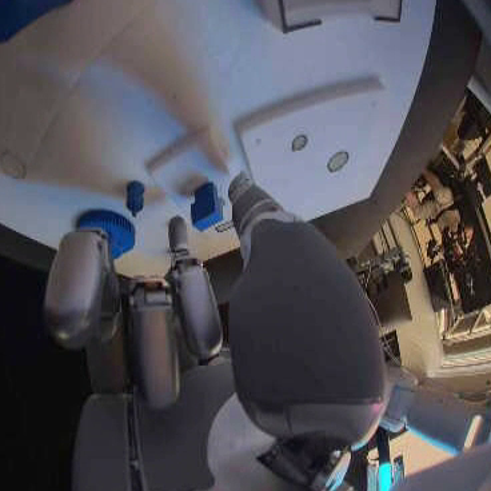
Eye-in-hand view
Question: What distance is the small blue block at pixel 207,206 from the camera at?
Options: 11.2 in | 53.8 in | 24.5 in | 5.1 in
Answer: 5.1 in

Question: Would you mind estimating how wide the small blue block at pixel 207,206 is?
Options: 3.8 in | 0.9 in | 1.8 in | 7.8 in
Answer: 0.9 in

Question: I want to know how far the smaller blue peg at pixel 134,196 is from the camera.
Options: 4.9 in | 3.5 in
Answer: 4.9 in

